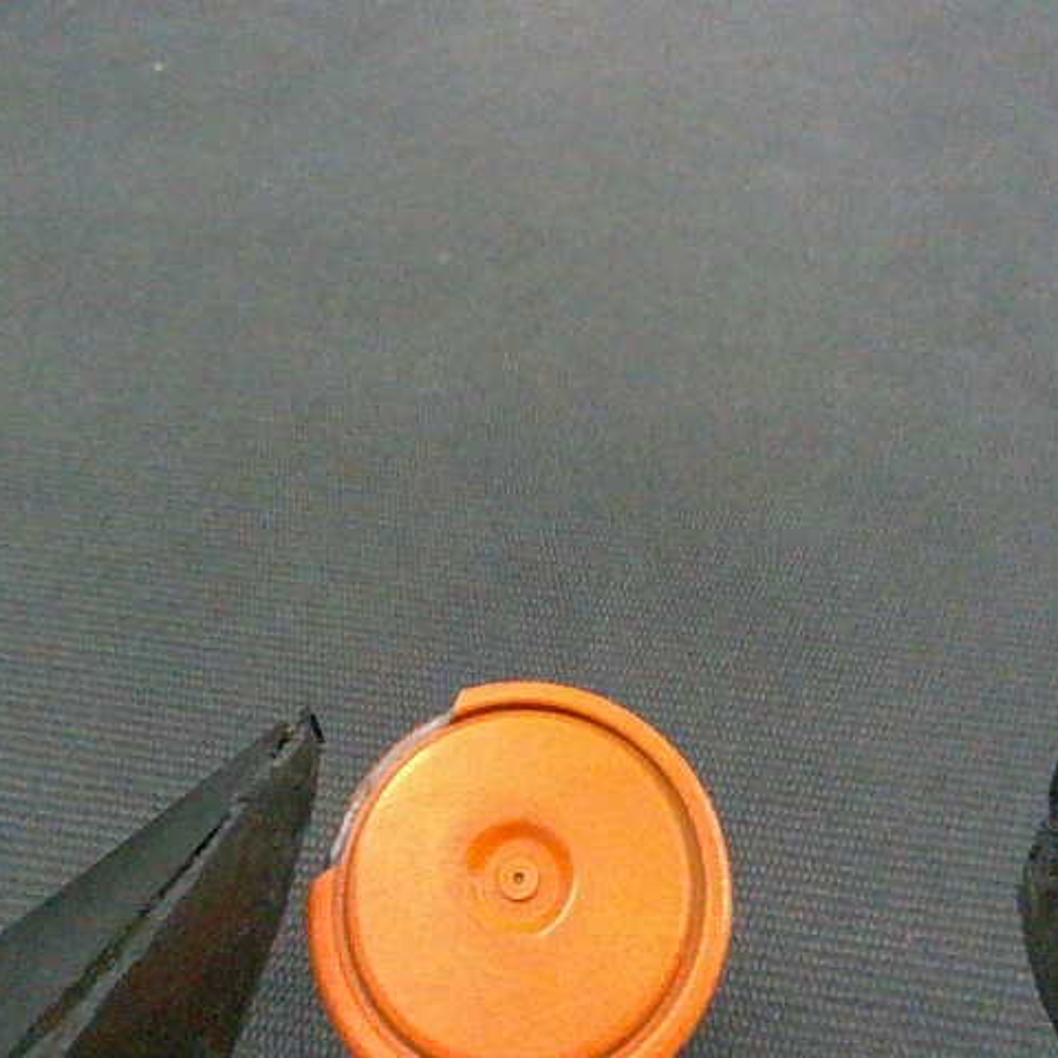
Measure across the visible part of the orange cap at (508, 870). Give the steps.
Real size: about 4.3 cm
Edges: (329, 870), (728, 870)
Size in the image = 728 - 329 = 399 px
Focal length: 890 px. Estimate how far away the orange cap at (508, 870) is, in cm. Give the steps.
Distance from the camera = focal length * real size / size in the image = 890 * 4.3 / 399 = 9.6 cm
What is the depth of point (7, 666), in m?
0.197
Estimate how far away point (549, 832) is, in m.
0.096
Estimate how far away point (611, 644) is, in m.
0.200
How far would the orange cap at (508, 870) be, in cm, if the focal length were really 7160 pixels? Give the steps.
Distance from the camera = focal length * real size / size in the image = 7160 * 4.3 / 399 = 77.2 cm
